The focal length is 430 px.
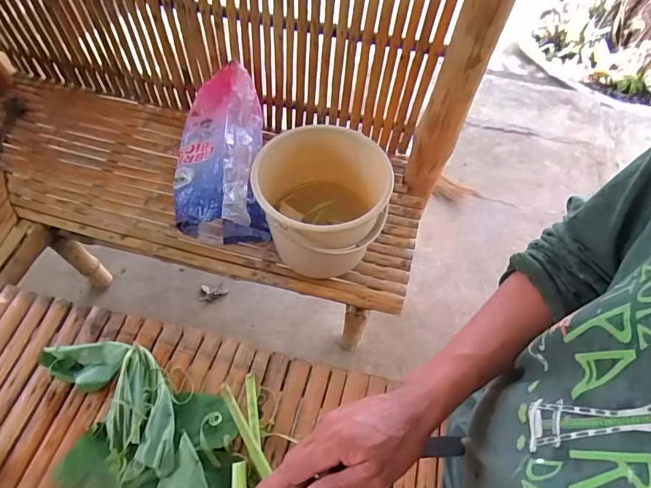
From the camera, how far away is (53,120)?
1.405 m

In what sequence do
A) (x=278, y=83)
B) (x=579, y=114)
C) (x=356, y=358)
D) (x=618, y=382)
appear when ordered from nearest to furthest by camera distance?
1. (x=618, y=382)
2. (x=278, y=83)
3. (x=356, y=358)
4. (x=579, y=114)

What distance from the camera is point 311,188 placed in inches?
45.19

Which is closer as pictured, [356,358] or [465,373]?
[465,373]

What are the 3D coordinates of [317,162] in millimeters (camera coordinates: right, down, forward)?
(-19, -205, 1084)

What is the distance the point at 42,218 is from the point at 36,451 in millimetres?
798

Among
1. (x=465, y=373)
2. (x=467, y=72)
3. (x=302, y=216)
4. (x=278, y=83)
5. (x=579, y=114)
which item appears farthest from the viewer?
(x=579, y=114)

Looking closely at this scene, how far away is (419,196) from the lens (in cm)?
134.3

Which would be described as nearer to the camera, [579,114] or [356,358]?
[356,358]

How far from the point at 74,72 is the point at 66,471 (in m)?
1.284

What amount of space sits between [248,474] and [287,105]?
1.059 meters

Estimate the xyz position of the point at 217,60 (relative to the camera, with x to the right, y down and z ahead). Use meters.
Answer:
(-0.311, -0.530, 1.245)

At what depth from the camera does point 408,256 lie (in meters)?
1.190

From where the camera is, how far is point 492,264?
1666mm

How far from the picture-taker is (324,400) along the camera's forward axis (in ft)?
2.126

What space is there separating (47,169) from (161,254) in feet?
1.569

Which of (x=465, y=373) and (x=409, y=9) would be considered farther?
(x=409, y=9)

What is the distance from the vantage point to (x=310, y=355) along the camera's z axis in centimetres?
149.7

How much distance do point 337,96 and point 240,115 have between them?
295mm

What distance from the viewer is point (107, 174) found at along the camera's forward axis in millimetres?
1295

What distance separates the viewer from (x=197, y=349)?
0.669 meters

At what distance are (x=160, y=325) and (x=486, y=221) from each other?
58.26 inches

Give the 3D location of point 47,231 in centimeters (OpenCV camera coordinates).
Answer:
(-76.6, -3.5, 119.9)
